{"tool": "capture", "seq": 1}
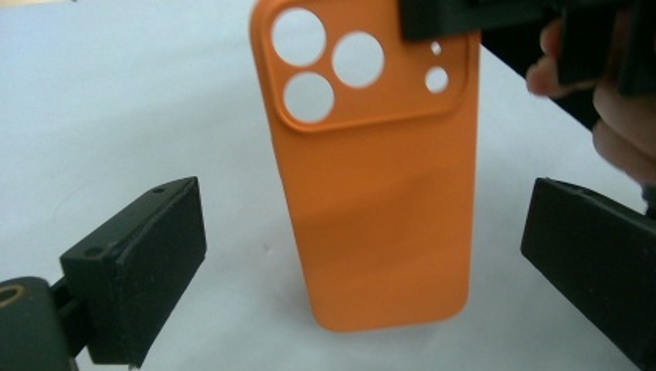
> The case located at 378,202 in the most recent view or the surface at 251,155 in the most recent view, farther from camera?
the surface at 251,155 in the most recent view
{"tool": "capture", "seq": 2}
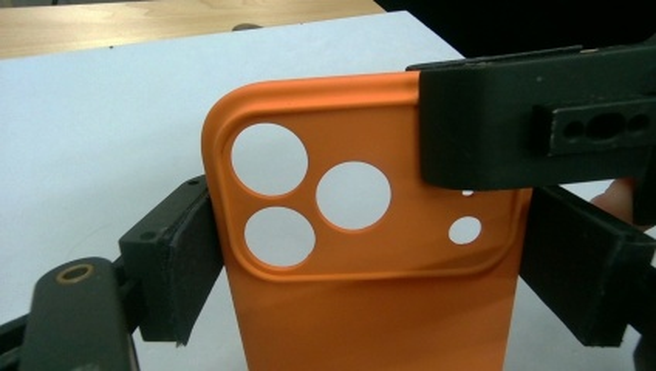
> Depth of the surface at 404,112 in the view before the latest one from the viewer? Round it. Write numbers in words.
twelve centimetres
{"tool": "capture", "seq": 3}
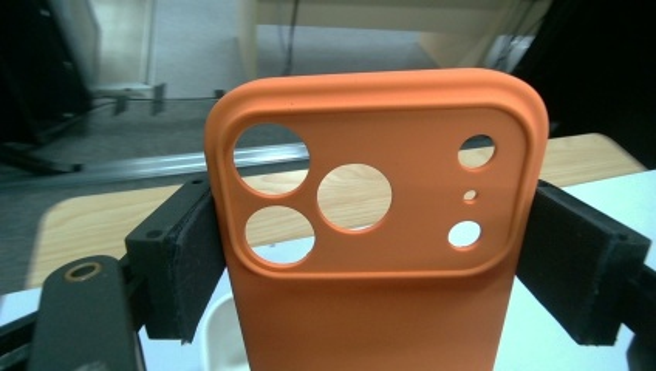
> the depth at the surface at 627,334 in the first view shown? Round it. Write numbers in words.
seven centimetres
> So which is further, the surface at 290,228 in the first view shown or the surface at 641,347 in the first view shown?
the surface at 290,228 in the first view shown
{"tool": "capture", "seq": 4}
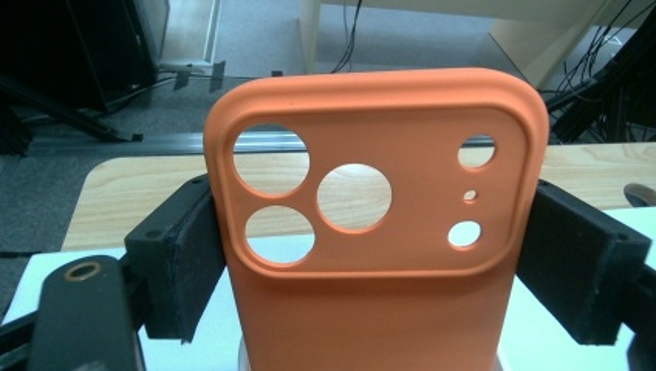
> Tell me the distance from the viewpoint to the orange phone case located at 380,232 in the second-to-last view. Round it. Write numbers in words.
eight centimetres
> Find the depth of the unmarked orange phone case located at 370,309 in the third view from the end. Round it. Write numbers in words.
nine centimetres
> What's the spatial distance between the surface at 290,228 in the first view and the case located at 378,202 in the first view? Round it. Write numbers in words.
nine centimetres
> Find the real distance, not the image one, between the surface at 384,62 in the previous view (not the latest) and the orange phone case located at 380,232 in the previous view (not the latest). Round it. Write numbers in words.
two hundred centimetres
